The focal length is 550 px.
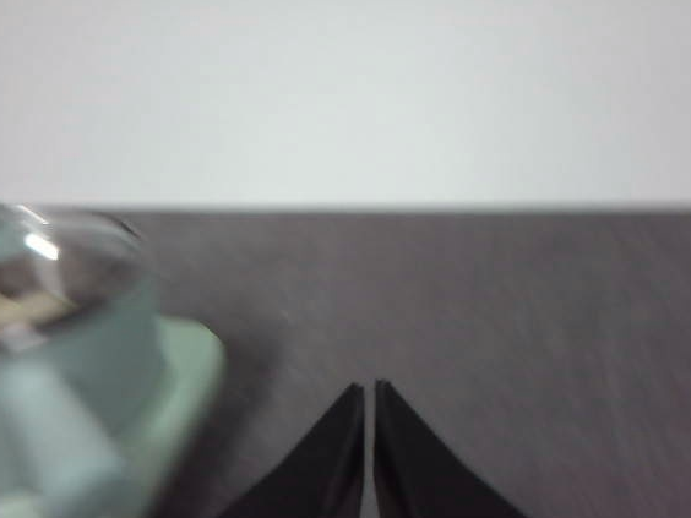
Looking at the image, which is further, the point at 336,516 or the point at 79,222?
the point at 79,222

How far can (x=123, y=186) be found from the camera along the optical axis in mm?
788

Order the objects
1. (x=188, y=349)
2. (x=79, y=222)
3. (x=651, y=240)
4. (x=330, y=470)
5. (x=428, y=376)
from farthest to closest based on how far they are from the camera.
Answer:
(x=651, y=240) → (x=428, y=376) → (x=188, y=349) → (x=79, y=222) → (x=330, y=470)

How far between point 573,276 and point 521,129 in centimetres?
21.8

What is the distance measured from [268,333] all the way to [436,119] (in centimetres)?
36.2

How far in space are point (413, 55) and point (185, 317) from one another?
0.401 meters

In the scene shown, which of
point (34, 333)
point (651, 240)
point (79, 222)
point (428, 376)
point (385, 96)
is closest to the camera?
point (34, 333)

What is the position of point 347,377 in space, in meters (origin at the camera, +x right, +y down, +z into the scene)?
(0.001, 0.093, 0.427)

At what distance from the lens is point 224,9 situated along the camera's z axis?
66.5 centimetres

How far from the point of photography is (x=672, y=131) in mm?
657

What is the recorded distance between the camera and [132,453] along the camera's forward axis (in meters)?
0.292

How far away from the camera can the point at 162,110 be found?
0.732 m

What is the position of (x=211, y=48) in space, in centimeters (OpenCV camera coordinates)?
(-16.3, -25.7, 68.9)

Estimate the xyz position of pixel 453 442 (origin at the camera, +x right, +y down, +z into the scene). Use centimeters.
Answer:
(7.2, 12.2, 36.2)

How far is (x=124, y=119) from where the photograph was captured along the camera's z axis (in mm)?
744

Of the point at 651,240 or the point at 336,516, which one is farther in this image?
the point at 651,240

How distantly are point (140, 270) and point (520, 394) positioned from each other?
0.901ft

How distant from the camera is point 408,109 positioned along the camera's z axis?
0.689m

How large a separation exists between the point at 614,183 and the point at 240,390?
537 mm

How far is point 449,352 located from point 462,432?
0.091m

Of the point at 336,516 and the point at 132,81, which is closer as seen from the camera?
the point at 336,516

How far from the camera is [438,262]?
59.7 cm

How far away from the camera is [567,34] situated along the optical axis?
627 mm
